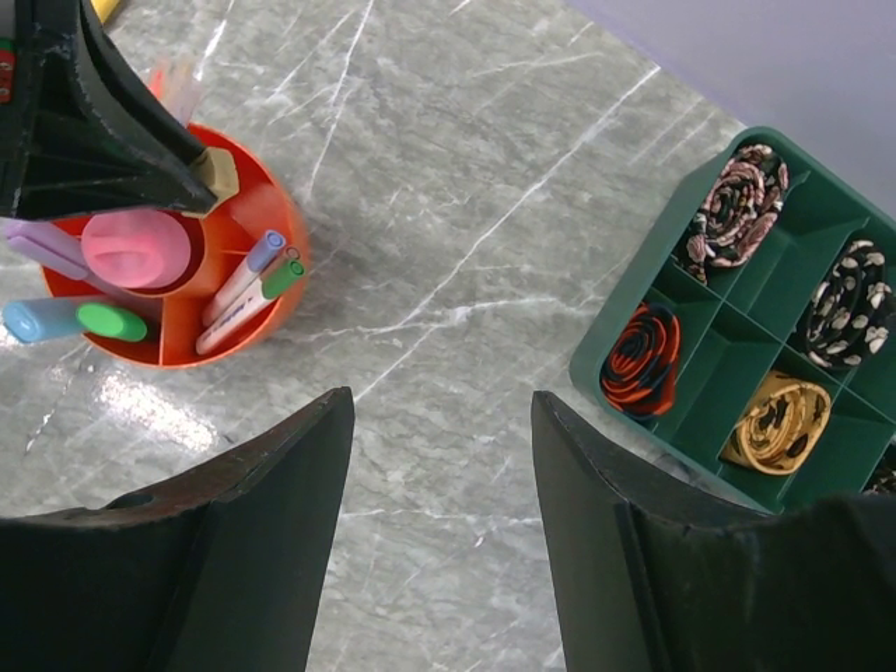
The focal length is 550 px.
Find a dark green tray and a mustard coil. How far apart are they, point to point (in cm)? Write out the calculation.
Dark green tray: pixel (721, 371), depth ≈ 46.2 cm
Mustard coil: pixel (774, 423), depth ≈ 43.4 cm
Gap across the image ≈ 4.9 cm
Depth gap = 46.2 - 43.4 = 2.8 cm
Total distance = √(gap across the image² + depth gap²) = √(4.9² + 2.8²) = 5.6 cm
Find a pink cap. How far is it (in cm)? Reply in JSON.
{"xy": [136, 248], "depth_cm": 26.8}
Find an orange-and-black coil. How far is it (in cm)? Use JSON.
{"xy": [641, 357], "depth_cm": 42.1}
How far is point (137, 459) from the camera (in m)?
0.416
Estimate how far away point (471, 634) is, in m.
0.450
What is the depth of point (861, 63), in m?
0.372
